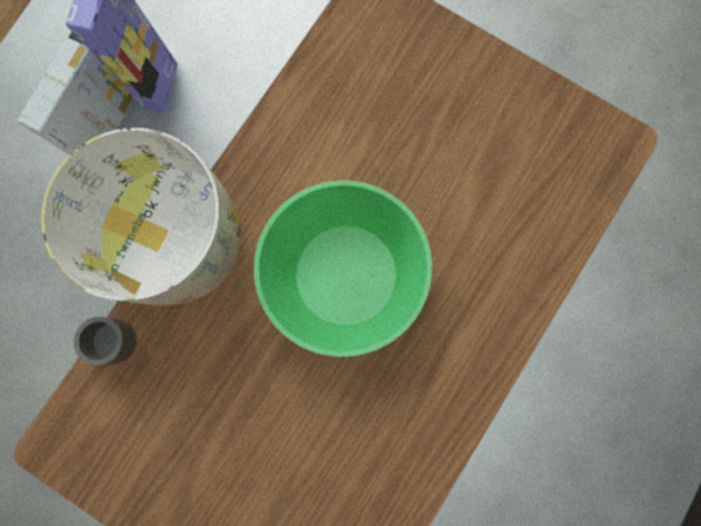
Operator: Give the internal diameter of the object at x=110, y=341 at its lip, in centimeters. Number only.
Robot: 2.6
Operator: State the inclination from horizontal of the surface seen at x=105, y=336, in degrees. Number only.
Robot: 0
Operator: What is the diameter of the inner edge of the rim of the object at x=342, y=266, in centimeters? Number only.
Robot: 11.1
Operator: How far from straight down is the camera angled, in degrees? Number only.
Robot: 10
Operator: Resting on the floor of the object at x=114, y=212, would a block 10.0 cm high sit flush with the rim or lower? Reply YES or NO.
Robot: NO
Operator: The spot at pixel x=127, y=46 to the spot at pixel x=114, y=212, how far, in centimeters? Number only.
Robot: 11.5
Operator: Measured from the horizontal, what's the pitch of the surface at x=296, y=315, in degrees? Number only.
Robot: 63
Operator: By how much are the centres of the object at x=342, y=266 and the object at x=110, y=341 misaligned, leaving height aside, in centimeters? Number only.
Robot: 17.4
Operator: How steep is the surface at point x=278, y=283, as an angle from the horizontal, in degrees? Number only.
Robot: 63
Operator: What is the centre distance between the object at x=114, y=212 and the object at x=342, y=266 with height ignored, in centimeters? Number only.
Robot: 13.1
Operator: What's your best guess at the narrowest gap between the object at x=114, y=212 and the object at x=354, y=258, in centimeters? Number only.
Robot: 2.0
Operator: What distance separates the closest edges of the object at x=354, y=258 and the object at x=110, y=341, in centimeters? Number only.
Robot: 10.1
